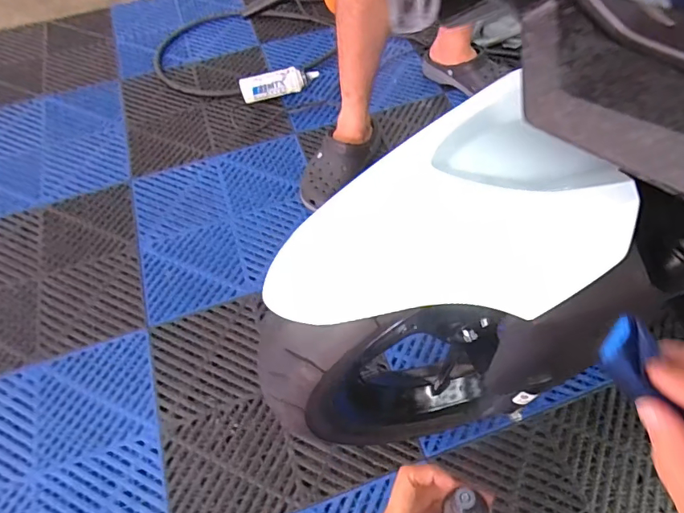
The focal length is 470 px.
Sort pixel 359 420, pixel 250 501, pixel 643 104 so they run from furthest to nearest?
pixel 250 501 > pixel 359 420 > pixel 643 104

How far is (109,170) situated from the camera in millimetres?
1116

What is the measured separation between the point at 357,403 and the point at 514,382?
20.4 cm

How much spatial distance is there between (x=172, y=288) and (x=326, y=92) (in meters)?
0.610

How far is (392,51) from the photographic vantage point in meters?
1.248

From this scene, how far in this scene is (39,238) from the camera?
1.031m

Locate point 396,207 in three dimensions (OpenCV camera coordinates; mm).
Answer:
(46, -40, 387)

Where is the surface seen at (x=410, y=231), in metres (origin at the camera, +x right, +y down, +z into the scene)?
(0.057, -0.020, 0.385)

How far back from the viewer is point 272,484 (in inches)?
29.21

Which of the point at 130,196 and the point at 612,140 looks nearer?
the point at 612,140

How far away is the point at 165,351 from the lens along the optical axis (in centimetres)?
87.6

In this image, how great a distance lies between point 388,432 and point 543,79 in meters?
0.562

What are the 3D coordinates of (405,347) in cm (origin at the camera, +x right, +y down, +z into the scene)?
(11.5, 16.3, 83.9)

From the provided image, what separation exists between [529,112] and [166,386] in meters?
0.793

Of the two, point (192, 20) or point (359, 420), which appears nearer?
point (359, 420)

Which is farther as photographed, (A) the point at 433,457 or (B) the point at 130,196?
(B) the point at 130,196

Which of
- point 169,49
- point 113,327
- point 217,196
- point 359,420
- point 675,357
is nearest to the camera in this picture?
point 675,357

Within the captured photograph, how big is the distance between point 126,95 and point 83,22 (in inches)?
15.07

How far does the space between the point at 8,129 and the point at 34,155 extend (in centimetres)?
11.7

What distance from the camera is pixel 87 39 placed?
1.370 metres

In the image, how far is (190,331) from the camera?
888 mm

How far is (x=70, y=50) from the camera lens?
1349 millimetres

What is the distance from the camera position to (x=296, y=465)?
753 millimetres
